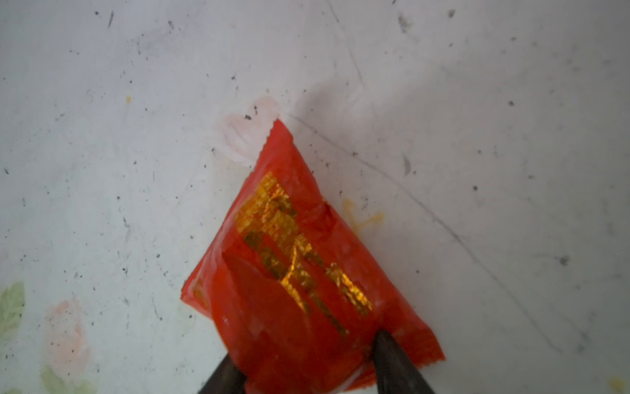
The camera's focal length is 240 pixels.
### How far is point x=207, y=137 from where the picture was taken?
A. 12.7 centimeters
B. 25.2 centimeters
A

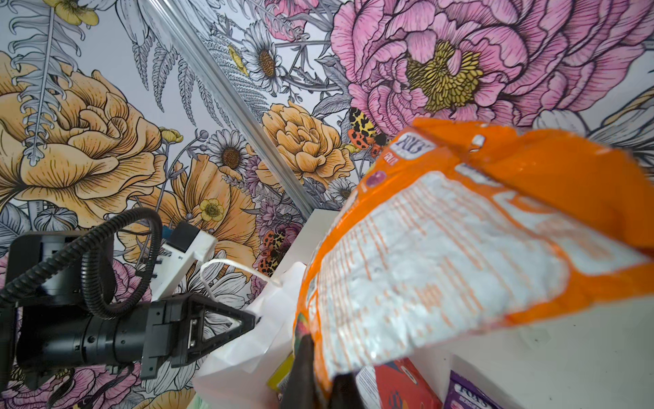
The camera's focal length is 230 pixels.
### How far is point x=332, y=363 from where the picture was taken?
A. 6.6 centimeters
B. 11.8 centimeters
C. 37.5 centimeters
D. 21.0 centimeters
A

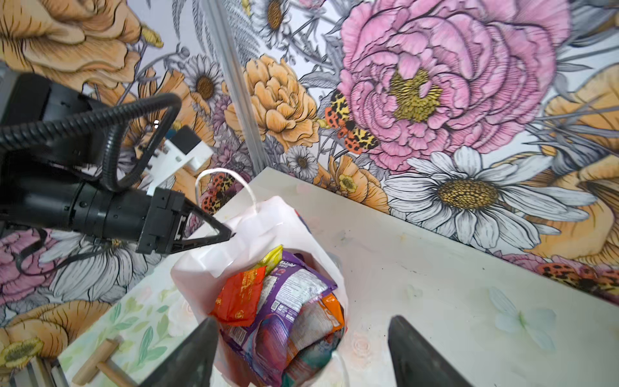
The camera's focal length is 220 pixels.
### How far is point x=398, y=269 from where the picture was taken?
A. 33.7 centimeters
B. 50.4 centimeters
B

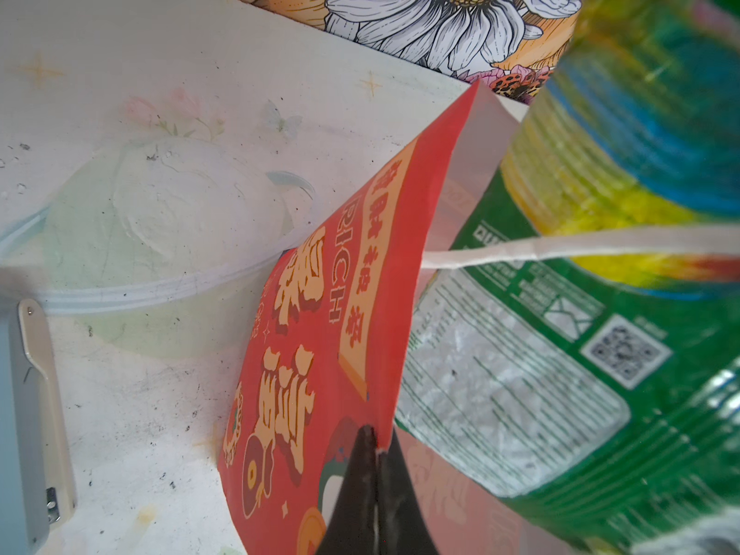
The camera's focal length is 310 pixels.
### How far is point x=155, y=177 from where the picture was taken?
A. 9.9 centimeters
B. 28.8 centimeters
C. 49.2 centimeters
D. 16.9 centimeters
B

